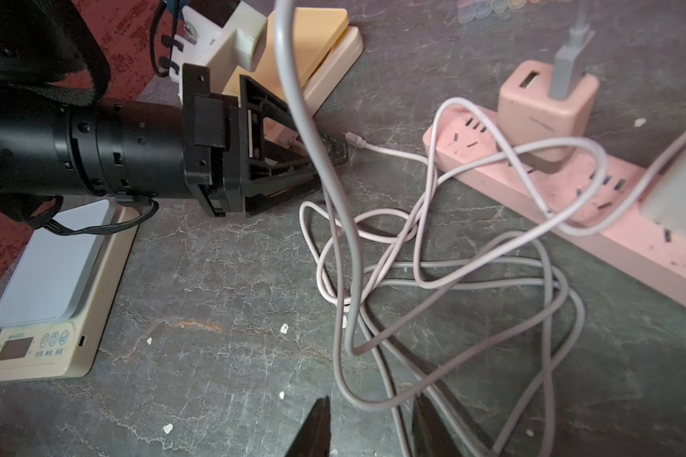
The electronic scale at pixel (51,312) lies roughly 0.350 m from the fingertips.
